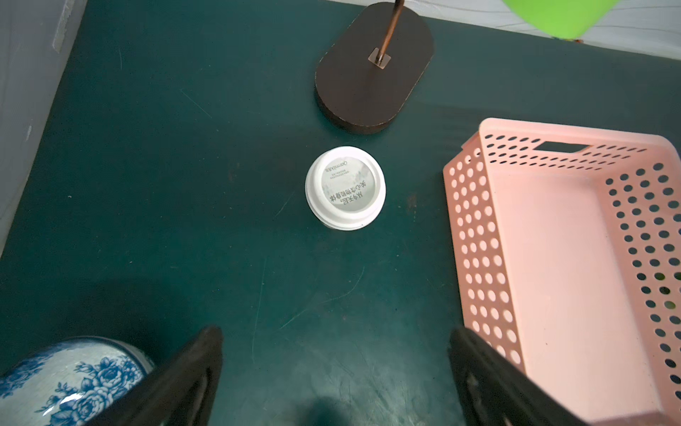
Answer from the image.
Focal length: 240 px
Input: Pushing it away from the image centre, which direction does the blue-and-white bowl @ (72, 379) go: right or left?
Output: left
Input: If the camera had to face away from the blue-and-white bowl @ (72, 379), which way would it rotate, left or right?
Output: right
